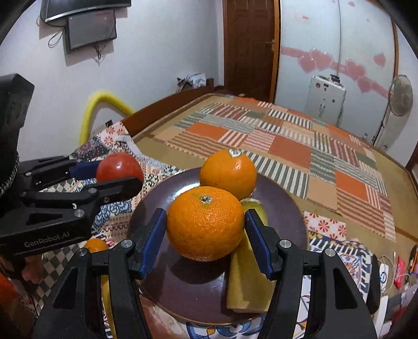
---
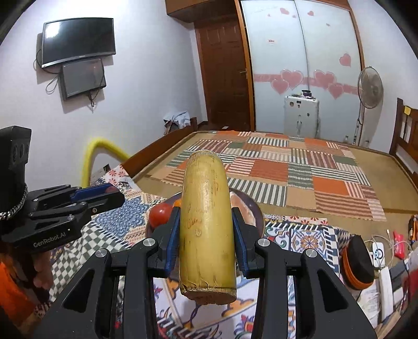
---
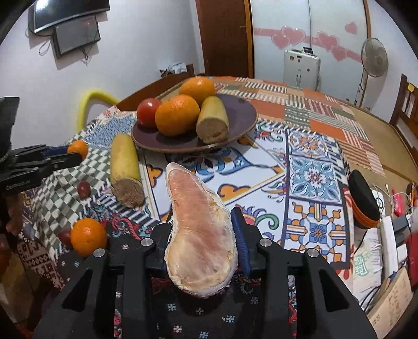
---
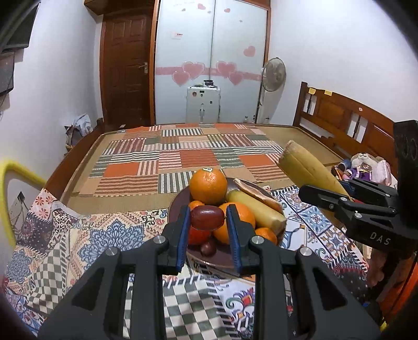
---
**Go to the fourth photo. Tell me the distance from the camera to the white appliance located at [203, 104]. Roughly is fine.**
~1628 mm

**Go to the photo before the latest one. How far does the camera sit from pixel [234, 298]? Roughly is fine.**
~88 mm

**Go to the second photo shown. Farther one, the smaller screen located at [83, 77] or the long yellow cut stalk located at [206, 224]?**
The smaller screen

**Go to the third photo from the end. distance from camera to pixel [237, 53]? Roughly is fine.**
~1996 mm

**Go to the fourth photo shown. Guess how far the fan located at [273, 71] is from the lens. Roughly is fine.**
~1435 mm

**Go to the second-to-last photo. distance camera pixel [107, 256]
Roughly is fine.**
~64 mm

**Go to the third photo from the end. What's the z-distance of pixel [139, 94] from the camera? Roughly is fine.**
~1488 mm

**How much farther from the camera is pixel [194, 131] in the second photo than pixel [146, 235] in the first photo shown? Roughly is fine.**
1315 mm

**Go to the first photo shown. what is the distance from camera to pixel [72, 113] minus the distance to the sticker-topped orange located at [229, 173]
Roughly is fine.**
~645 mm

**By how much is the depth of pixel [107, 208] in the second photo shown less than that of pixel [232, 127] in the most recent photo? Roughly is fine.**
1140 mm

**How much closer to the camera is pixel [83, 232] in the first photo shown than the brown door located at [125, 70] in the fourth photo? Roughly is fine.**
1835 mm

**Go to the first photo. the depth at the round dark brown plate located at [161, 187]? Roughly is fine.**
~203 mm

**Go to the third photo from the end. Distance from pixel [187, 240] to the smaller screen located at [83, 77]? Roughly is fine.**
~1408 mm

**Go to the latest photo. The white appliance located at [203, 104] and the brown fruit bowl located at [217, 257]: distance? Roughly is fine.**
~1646 mm

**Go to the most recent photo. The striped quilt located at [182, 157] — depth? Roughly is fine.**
~815 mm

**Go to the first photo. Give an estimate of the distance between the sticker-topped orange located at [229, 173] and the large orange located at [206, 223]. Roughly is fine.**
~74 mm

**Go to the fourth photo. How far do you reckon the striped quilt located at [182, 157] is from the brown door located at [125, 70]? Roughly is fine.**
~2168 mm

